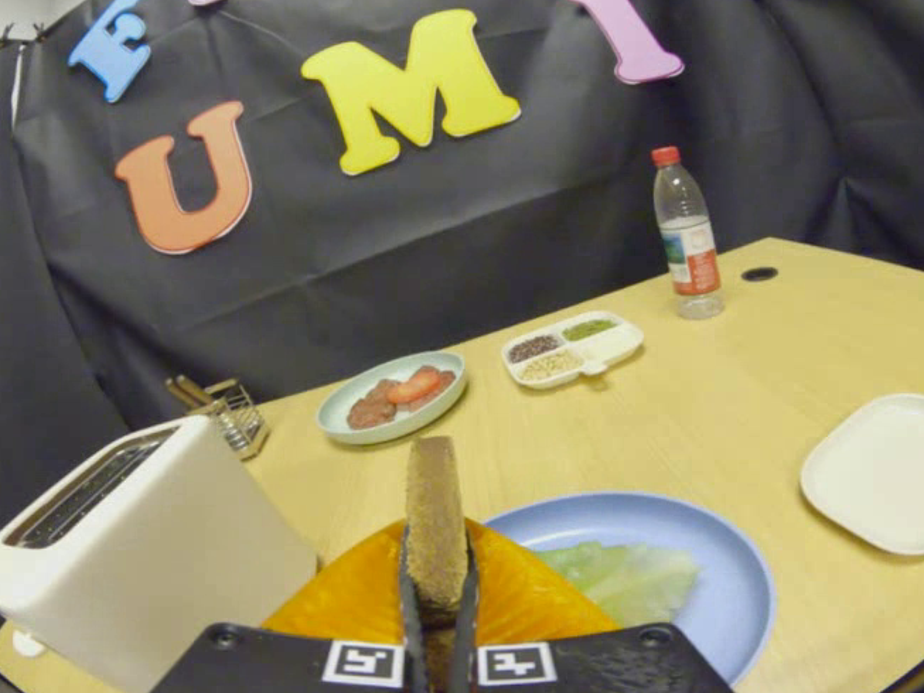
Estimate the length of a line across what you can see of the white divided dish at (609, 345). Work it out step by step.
True size ≈ 17.3 cm
Edges: (507, 368), (639, 329)
Size in the image = √((639 - 507)² + (368 - 329)²) = 138 px
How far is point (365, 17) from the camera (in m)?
0.71
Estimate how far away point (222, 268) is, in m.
0.81
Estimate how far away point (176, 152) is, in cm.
75.4
